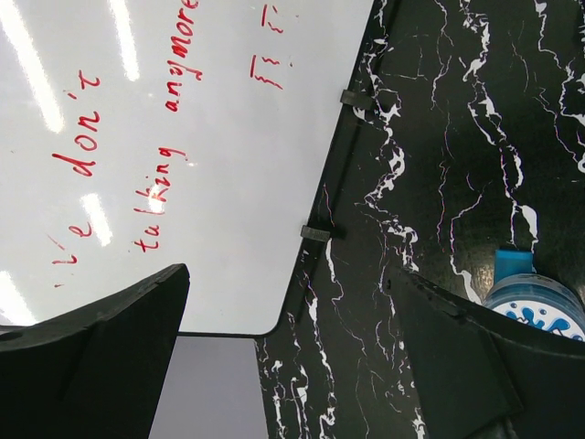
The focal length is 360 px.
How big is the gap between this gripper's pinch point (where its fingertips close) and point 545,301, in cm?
16.7

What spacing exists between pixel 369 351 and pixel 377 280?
0.078 metres

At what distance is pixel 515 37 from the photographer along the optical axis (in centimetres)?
28.9

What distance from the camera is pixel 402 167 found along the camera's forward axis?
35.3cm

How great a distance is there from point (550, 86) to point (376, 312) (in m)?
0.251

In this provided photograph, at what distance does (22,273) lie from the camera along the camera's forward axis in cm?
31.6

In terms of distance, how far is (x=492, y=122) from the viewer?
0.302 meters

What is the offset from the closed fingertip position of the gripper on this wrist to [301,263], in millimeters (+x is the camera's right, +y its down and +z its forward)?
(11, 31, 287)

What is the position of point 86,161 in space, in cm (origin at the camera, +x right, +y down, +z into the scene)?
(-17.9, -5.3, 30.5)

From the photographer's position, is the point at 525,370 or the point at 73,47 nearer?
the point at 525,370

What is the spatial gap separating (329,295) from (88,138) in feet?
0.946

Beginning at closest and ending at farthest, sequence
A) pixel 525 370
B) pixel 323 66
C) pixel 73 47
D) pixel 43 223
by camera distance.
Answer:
pixel 525 370, pixel 73 47, pixel 43 223, pixel 323 66

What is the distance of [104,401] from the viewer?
83 mm

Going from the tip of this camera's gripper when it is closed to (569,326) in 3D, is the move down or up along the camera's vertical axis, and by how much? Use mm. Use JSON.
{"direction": "down", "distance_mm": 41}

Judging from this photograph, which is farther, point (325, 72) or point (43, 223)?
point (325, 72)

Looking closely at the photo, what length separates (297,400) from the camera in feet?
1.461

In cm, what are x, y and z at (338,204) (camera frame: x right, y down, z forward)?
(5.0, -2.1, 40.0)

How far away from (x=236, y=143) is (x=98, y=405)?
0.946 feet

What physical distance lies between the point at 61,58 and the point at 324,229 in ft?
0.938

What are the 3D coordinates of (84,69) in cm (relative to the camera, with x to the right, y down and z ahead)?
(-16.8, -12.3, 28.3)

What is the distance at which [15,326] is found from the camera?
32.7 centimetres

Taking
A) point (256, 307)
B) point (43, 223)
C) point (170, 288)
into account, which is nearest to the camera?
point (170, 288)

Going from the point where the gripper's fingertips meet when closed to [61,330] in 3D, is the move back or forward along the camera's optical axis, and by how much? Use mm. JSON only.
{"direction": "back", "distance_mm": 75}

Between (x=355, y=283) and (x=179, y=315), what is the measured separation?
10.94 inches

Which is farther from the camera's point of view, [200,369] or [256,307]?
[200,369]

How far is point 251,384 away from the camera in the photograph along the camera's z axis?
19.59 inches

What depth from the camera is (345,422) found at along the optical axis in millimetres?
401
